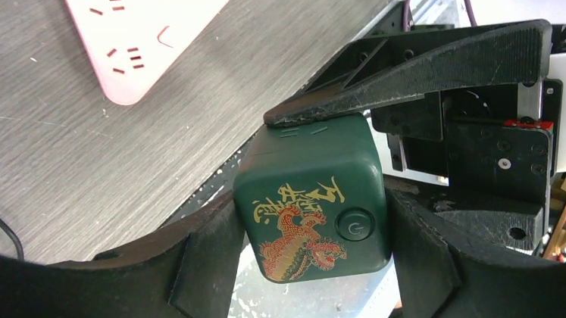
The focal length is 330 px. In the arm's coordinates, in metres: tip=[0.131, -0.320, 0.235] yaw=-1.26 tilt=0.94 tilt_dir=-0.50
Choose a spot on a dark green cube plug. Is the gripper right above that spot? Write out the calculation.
Dark green cube plug: at (308, 180)
Going straight down, the gripper lands at: (151, 123)
Offset right in the picture ≈ -0.022 m, ignoring height (the point only appears right of the landing spot because of the viewpoint)
Offset up in the picture ≈ 0.017 m, ignoring height (the point only appears below the landing spot because of the viewpoint)
Picture right, in the arm's axes = (cos(yaw), sin(yaw)) = (cos(-1.26), sin(-1.26)) = (0.306, -0.952)
Picture up, in the arm's axes = (-sin(yaw), cos(yaw)) = (0.952, 0.306)
Move = offset right × picture right + offset up × picture up = -0.022 × (0.306, -0.952) + 0.017 × (0.952, 0.306) = (0.009, 0.026) m
Target = tip + move = (0.131, -0.320) + (0.009, 0.026) = (0.140, -0.294) m
Length of the move = √(0.009² + 0.026²) = 0.028 m
Lined up (within 0.02 m)? 0.028 ≥ 0.02, so no
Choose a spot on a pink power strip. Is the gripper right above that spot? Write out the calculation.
Pink power strip: at (143, 14)
Going straight down, the gripper lands at: (151, 123)
Offset right in the picture ≈ -0.007 m
Offset up in the picture ≈ 0.089 m
Picture right, in the arm's axes = (cos(yaw), sin(yaw)) = (cos(-1.26), sin(-1.26)) = (0.306, -0.952)
Picture up, in the arm's axes = (-sin(yaw), cos(yaw)) = (0.952, 0.306)
Move = offset right × picture right + offset up × picture up = -0.007 × (0.306, -0.952) + 0.089 × (0.952, 0.306) = (0.083, 0.034) m
Target = tip + move = (0.131, -0.320) + (0.083, 0.034) = (0.214, -0.286) m
Length of the move = √(0.083² + 0.034²) = 0.090 m
Lined up (within 0.02 m)? 0.090 ≥ 0.02, so no
